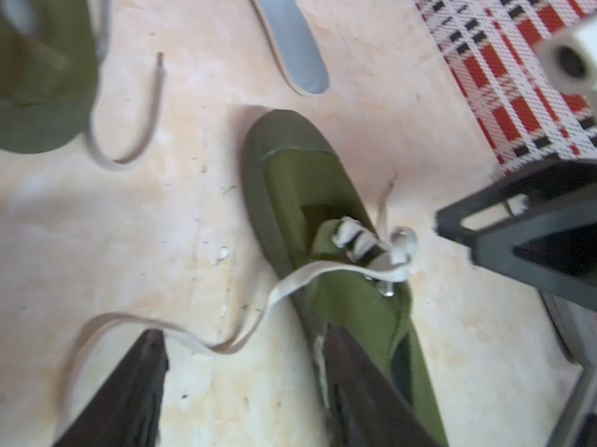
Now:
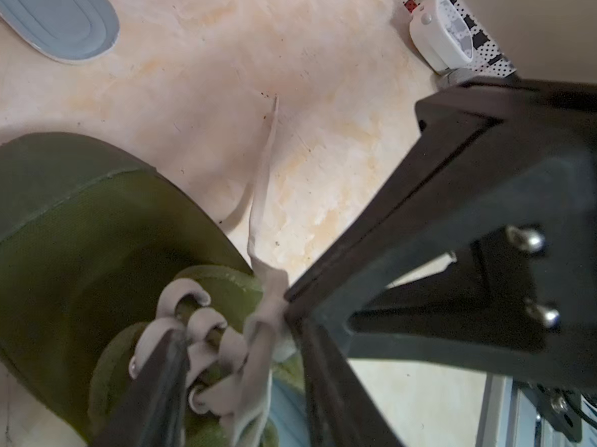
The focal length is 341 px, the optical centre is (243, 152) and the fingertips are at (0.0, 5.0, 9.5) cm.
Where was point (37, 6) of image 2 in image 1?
[289, 55]
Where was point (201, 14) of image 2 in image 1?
[365, 102]
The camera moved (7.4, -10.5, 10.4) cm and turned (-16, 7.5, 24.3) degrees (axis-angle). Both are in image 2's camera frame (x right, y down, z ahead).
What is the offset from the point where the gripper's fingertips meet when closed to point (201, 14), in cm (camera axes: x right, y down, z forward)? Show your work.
Same point in image 1: (365, 102)
Lens distortion: small
Without the rotation = (365, 102) rotated by (16, -7.5, -24.3) degrees = (274, -37)
Parallax in x = 274 - 201 = 73 px
Pixels from centre = 274 - 243 = 31 px
Depth = (focal length × move right - pixels from centre × move ahead) / parallax = (341 × 7.4 - 31 × 10.4) / 73 = (2523.4 - 322.4) / 73 = 2201 / 73 = 30.2 cm
Right of the camera ≈ -3.7 cm
Down from the camera ≈ -11.5 cm
From the fingertips = (right, down, depth) - fingertips = (-3.7, -11.5, 30.2) - (0.0, 5.0, 9.5) = (-3.7, -16.5, 20.7) cm
If I closed now, would that point be between the fingertips? no
